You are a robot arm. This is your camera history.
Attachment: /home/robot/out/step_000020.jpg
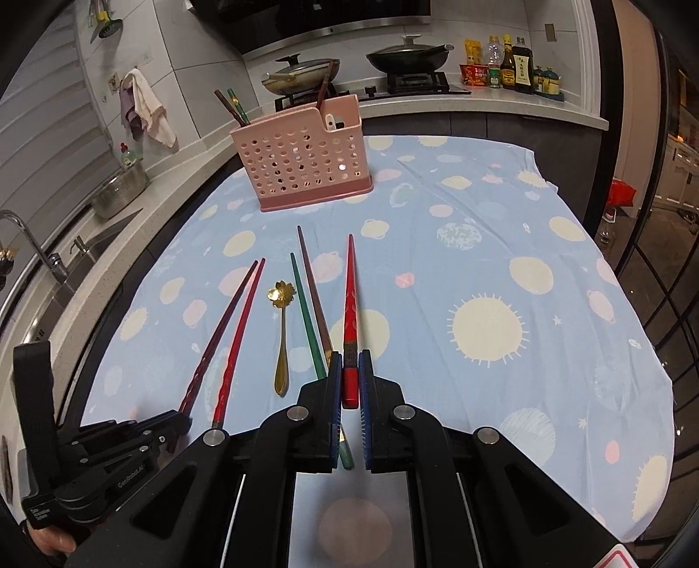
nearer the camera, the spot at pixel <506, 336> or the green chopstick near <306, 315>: spot at pixel <506, 336>
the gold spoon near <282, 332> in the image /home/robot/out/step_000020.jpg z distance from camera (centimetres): 24.1
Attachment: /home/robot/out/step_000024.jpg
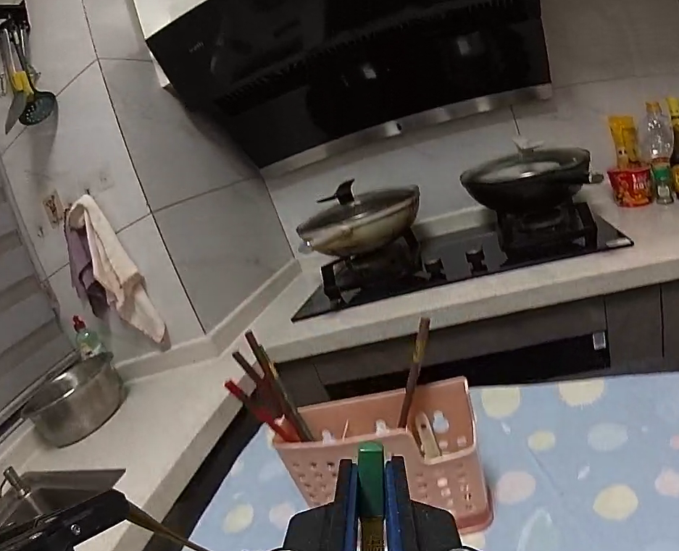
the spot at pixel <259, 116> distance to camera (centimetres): 121.3
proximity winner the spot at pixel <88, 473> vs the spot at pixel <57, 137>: spot at pixel <88, 473>
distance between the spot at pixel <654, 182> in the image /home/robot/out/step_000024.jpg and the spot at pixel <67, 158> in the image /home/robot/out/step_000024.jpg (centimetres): 146.8
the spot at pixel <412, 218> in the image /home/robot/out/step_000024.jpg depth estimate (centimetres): 107.7
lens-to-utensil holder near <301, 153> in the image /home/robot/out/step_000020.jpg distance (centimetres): 33.6
